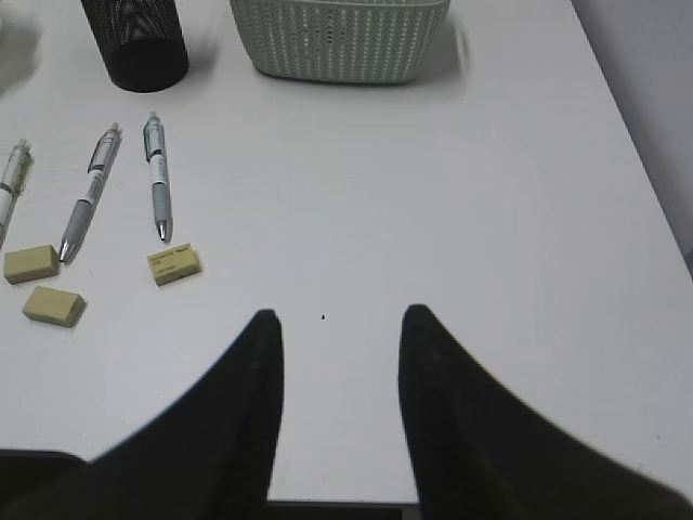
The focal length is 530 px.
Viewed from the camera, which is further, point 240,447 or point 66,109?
point 66,109

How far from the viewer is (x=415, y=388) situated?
104 millimetres

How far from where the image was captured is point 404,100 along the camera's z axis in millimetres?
508

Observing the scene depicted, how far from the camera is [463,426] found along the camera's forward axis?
7.5cm

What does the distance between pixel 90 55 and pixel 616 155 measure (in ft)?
1.645

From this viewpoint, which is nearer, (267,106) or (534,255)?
(534,255)

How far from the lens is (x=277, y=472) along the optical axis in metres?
0.310

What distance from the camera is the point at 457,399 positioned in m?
0.082

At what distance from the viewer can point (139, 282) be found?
1.242 ft

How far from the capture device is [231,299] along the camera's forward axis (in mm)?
374

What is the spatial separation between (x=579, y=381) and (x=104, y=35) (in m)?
0.462

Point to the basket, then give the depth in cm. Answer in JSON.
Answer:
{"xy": [340, 39], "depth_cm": 47.0}

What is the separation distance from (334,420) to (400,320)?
0.083 metres

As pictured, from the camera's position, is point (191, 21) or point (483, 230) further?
point (191, 21)

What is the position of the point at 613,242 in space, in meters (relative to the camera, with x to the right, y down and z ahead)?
(0.208, 0.001, 0.420)

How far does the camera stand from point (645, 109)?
0.505 meters

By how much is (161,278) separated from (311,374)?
12.6 cm

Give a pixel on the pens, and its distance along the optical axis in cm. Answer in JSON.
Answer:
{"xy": [156, 174], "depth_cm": 43.4}

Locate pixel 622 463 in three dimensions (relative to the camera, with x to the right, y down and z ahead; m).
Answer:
(0.166, 0.135, 0.324)
